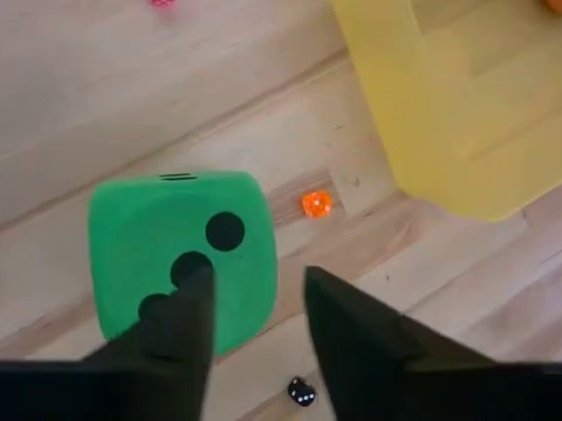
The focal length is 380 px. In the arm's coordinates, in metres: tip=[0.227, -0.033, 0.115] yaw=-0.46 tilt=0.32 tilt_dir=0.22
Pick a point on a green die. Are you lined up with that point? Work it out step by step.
Green die: pixel (173, 221)
Where the gripper would land: (223, 243)
Offset right in the picture ≈ -0.020 m
Offset up in the picture ≈ 0.009 m
Picture right, in the arm's axes = (cos(yaw), sin(yaw)) = (cos(-0.46), sin(-0.46)) = (0.896, -0.444)
Picture up, in the arm's axes = (-sin(yaw), cos(yaw)) = (0.444, 0.896)
Move = offset right * picture right + offset up * picture up = -0.020 * (0.896, -0.444) + 0.009 * (0.444, 0.896) = (-0.014, 0.017) m
Goal = tip + move = (0.227, -0.033) + (-0.014, 0.017) = (0.213, -0.016) m
Length of the move = sqrt((-0.014)^2 + 0.017^2) = 0.022 m
Lined up (within 0.02 m)? 0.022 >= 0.02, so no
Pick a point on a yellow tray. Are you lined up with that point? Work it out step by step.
Yellow tray: pixel (478, 68)
Where the gripper would land: (223, 243)
Offset right in the picture ≈ 0.209 m
Offset up in the picture ≈ 0.098 m
Picture right, in the arm's axes = (cos(yaw), sin(yaw)) = (cos(-0.46), sin(-0.46)) = (0.896, -0.444)
Picture up, in the arm's axes = (-sin(yaw), cos(yaw)) = (0.444, 0.896)
Move = offset right * picture right + offset up * picture up = 0.209 * (0.896, -0.444) + 0.098 * (0.444, 0.896) = (0.231, -0.005) m
Goal = tip + move = (0.227, -0.033) + (0.231, -0.005) = (0.458, -0.038) m
Length of the move = sqrt(0.231^2 + (-0.005)^2) = 0.231 m
Lined up (within 0.02 m)? 0.231 >= 0.02, so no
